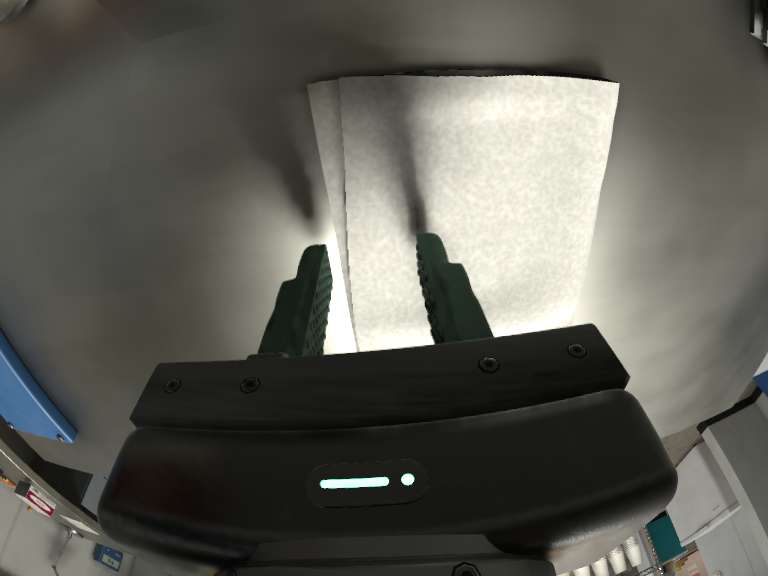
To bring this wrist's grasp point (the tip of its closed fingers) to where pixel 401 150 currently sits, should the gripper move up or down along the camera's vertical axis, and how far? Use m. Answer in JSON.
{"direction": "up", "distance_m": 0.046}

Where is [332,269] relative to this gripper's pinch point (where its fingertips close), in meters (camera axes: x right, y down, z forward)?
(-0.023, 0.004, 0.028)

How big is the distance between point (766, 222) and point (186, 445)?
0.389m

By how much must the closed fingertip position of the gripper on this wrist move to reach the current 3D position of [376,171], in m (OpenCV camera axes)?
(0.002, -0.038, -0.010)

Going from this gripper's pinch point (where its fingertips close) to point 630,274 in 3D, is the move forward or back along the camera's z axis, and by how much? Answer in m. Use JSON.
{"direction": "forward", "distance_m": 0.037}

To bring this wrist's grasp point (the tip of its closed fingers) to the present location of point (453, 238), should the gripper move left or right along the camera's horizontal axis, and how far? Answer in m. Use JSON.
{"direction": "right", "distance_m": 0.039}

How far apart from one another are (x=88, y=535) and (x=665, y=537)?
6.869 metres

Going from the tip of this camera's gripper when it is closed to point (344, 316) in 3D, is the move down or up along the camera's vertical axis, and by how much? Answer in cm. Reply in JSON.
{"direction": "down", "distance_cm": 3.0}

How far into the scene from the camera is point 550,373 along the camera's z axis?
66 mm

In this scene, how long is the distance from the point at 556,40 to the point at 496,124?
2.18 inches

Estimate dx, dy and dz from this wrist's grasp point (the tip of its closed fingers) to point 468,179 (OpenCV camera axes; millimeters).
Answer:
(44, -36, -6)

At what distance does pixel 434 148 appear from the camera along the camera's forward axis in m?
0.149

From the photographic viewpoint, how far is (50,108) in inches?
4.88

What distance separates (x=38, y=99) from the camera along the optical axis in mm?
119

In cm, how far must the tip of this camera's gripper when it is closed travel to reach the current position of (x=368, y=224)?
1.6

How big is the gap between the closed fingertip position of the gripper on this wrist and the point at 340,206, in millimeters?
29

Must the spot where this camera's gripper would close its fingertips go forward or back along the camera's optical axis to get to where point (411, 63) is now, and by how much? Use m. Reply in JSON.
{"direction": "back", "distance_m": 0.027}

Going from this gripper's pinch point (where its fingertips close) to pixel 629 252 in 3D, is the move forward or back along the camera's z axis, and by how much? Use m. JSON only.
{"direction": "forward", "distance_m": 0.028}

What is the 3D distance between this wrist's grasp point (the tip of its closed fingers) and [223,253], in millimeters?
85

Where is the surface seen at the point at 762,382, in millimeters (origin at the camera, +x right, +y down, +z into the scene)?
(3044, 760, 1678)
